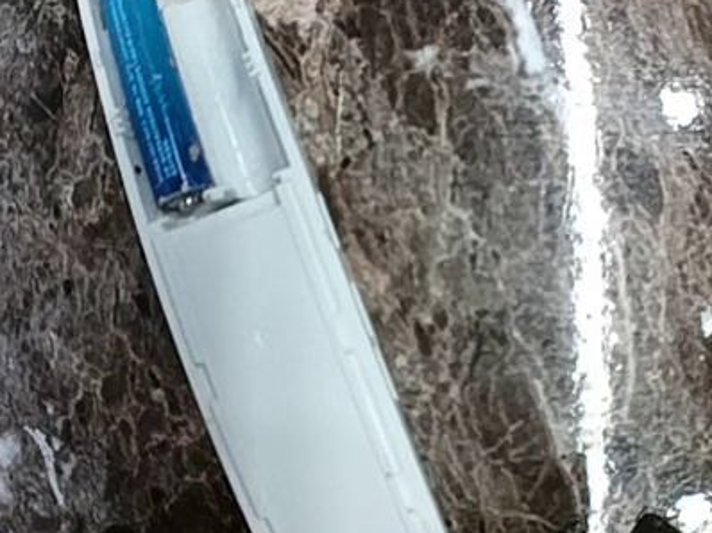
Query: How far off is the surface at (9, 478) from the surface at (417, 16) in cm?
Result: 13.2 cm
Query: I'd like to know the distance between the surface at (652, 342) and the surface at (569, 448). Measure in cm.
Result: 2.6 cm
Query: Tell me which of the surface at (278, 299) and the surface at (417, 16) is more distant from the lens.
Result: The surface at (417, 16)
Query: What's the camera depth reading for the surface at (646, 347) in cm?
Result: 11.1 cm
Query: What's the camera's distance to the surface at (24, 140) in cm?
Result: 11.8 cm
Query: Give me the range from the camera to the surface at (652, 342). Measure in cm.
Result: 11.1 cm
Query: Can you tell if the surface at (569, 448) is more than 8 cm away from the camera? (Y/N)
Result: Y
